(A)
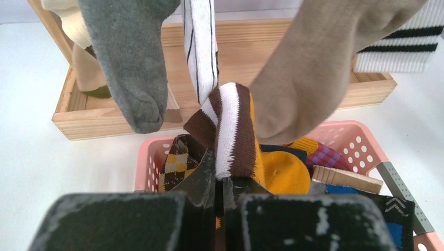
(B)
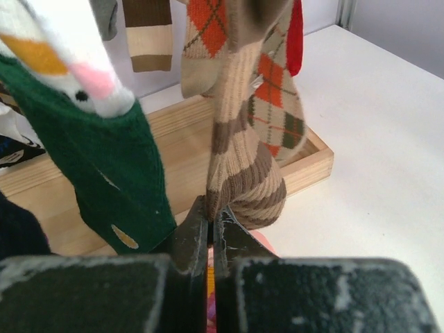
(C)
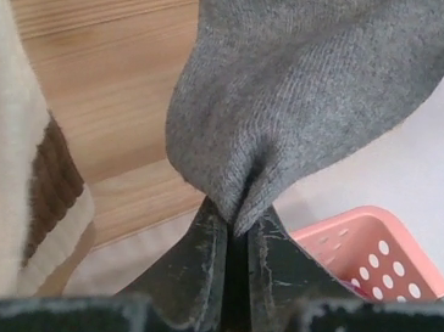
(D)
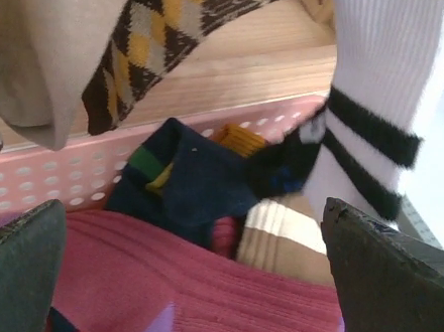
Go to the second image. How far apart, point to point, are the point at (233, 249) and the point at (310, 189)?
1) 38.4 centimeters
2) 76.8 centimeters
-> 1) 38.4 centimeters
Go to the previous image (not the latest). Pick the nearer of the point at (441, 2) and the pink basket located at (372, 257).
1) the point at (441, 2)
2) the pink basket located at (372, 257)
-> 1) the point at (441, 2)
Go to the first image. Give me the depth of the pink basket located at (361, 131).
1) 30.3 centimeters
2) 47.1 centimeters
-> 1) 30.3 centimeters
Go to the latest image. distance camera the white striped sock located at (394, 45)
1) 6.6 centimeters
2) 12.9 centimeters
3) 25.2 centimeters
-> 2) 12.9 centimeters
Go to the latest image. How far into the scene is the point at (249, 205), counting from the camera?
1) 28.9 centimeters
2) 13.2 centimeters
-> 1) 28.9 centimeters
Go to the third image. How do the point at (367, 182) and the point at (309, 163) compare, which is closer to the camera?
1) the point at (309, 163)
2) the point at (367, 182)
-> 1) the point at (309, 163)
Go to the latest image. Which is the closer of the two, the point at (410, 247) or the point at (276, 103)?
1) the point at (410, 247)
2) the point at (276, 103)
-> 1) the point at (410, 247)
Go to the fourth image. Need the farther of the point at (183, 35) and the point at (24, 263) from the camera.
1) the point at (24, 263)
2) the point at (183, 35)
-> 2) the point at (183, 35)
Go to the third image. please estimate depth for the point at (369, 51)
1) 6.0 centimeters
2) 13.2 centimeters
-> 2) 13.2 centimeters
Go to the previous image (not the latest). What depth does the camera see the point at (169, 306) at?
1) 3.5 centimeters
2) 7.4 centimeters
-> 2) 7.4 centimeters
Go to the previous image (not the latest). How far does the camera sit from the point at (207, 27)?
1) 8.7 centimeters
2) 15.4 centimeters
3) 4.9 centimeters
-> 2) 15.4 centimeters
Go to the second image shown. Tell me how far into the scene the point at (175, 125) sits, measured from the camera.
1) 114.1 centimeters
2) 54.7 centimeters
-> 2) 54.7 centimeters
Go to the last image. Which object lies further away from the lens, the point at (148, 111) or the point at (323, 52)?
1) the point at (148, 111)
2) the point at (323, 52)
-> 2) the point at (323, 52)
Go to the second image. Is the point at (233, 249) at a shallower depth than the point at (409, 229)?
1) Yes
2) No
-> 1) Yes
